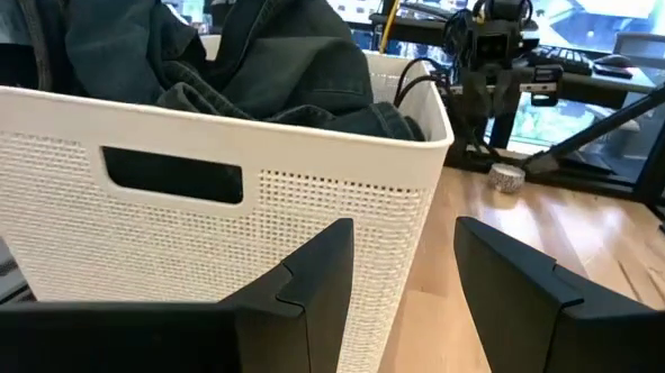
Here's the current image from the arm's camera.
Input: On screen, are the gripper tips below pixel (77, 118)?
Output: Yes
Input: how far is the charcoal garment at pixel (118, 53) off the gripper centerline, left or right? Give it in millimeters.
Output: Left 165mm
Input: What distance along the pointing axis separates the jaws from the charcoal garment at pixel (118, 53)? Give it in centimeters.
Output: Around 14.3cm
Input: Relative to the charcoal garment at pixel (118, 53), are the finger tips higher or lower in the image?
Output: Lower
